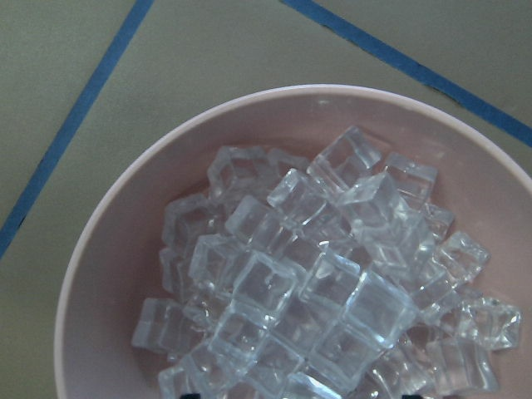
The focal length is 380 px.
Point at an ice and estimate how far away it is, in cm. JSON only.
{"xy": [347, 160], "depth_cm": 17.1}
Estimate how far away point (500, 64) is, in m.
0.233
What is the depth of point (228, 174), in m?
0.182
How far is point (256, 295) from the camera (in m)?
0.181
